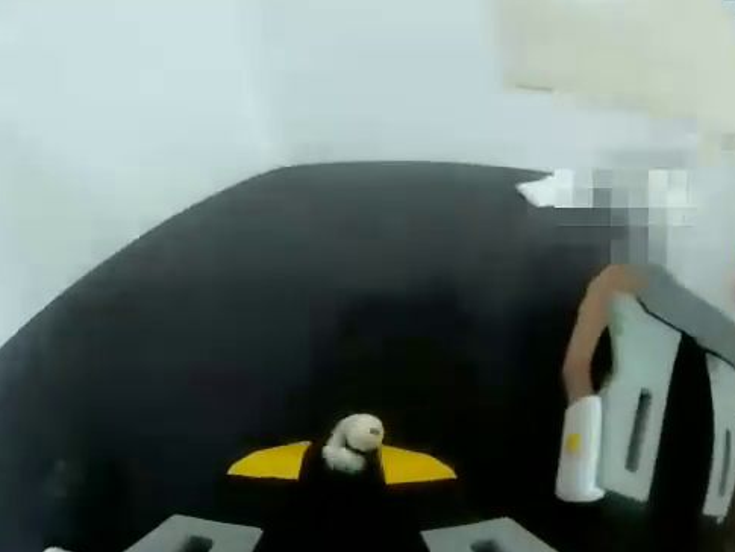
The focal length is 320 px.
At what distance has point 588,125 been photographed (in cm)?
40.5

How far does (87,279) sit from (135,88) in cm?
33.1

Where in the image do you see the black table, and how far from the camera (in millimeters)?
(303, 288), 233 millimeters

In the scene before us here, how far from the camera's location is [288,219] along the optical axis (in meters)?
0.371

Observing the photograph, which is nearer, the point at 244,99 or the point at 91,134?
the point at 91,134

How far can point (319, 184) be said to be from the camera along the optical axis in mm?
492

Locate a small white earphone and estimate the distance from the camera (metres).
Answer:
(353, 445), 0.108 metres

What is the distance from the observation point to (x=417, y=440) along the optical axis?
12.2 centimetres

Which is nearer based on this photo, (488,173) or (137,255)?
(137,255)

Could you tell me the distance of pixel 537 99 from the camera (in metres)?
0.425

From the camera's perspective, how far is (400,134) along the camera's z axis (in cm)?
56.7

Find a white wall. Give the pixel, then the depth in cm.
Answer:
[153,76], 39.5 cm

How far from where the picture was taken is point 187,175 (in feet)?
1.716

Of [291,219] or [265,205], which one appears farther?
[265,205]

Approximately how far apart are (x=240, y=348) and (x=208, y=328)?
4.1cm

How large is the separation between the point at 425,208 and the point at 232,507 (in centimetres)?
33.0

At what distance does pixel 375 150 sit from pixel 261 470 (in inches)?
24.11

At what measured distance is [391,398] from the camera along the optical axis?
0.471 ft

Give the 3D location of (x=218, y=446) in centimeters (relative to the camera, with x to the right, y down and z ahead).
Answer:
(-6.9, 7.9, 12.4)

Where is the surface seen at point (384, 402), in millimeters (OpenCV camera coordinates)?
(8, 59, 141)
